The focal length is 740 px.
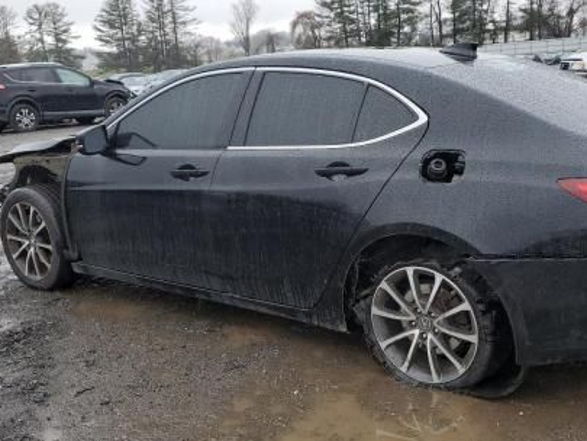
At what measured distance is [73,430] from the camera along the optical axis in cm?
334

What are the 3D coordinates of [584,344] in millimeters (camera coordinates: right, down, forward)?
(1182, 504, 2894)

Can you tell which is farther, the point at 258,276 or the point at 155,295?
the point at 155,295

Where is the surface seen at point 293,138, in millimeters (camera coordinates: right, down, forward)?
(3, -417, 3765)

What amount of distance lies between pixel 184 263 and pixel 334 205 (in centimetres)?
114

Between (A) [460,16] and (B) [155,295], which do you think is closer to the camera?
(B) [155,295]

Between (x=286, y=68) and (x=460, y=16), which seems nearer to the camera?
(x=286, y=68)

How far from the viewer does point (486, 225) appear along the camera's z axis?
2.99 m

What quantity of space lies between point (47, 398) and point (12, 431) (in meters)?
0.32

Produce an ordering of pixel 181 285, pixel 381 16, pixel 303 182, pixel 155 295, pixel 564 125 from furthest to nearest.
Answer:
pixel 381 16 > pixel 155 295 > pixel 181 285 > pixel 303 182 > pixel 564 125

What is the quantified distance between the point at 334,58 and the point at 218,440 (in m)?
1.94

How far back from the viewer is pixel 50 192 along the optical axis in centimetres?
521

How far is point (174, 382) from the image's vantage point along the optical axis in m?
3.74

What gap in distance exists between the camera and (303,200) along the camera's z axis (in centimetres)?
360

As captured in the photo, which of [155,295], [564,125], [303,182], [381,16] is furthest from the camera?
[381,16]

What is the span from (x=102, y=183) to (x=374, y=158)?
79.8 inches

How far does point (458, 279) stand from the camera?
3127 mm

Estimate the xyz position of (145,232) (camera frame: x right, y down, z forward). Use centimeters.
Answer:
(-86, 7, 442)

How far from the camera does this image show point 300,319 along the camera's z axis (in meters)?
3.79

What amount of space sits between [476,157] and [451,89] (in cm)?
39

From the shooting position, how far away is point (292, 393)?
3504mm

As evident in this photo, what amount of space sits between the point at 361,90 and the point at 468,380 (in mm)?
1457

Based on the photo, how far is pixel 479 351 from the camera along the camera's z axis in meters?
3.15
